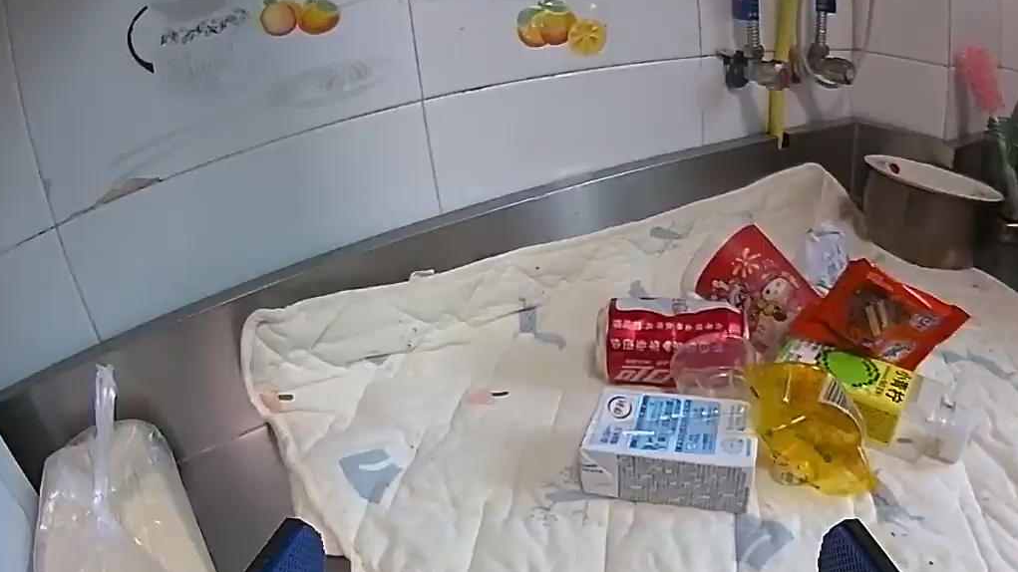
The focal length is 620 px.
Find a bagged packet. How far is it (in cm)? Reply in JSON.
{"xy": [106, 535], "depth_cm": 28.6}
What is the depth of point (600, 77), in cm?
56.8
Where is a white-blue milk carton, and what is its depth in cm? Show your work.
Pixel: (666, 450)
Endpoints: (583, 437), (756, 459)
Span in pixels = sqrt((756 - 583)^2 + (459 - 437)^2) = 174 px
Physical span: about 10.6 cm
Depth = focal length * physical span / span in pixels = 620 * 10.6 / 174 = 37.8 cm
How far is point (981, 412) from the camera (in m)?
0.410
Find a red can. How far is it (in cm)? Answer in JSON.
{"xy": [671, 330], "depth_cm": 45.0}
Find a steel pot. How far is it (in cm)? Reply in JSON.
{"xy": [926, 215], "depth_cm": 59.7}
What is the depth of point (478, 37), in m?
0.481
